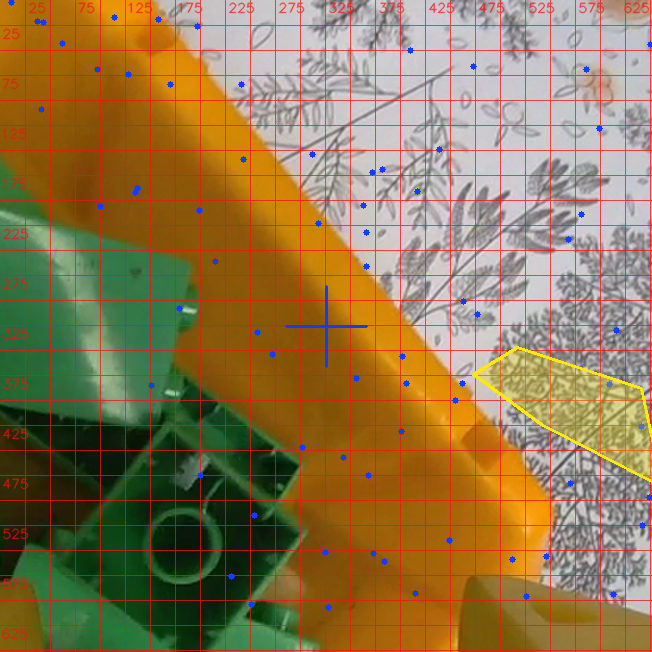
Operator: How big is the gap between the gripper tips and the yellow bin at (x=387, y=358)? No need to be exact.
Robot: about 49 mm
